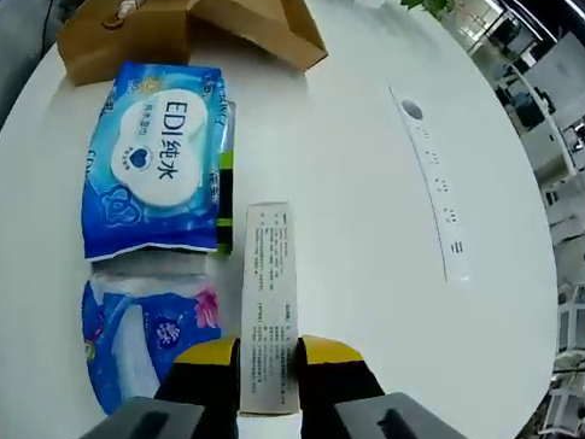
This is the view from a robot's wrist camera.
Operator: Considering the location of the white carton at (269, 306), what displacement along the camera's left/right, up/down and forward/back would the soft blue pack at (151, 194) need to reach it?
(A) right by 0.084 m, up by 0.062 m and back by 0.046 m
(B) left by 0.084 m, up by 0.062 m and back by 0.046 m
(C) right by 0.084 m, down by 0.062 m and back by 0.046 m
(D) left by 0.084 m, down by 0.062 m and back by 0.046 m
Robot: C
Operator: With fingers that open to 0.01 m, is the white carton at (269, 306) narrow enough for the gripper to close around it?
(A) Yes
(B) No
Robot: B
